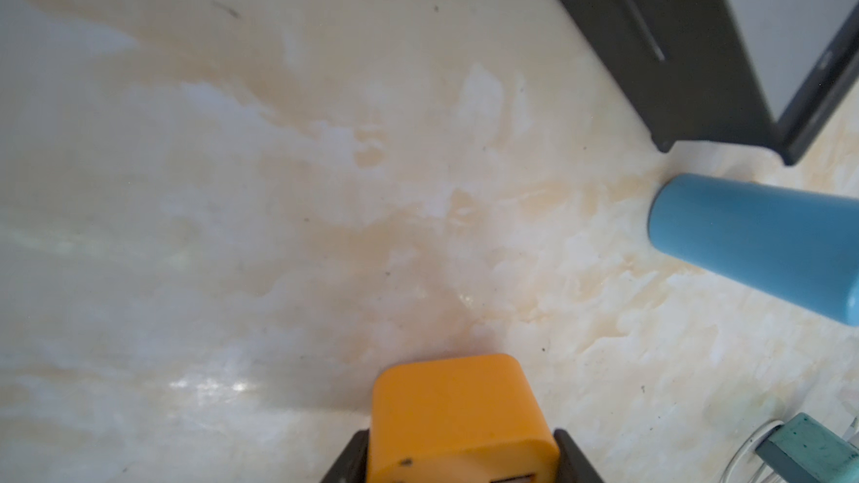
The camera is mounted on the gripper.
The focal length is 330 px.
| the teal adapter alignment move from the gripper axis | right by 24.9 cm; down by 13.5 cm |
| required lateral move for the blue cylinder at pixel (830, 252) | right |
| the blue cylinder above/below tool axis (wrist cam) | up by 5.4 cm |
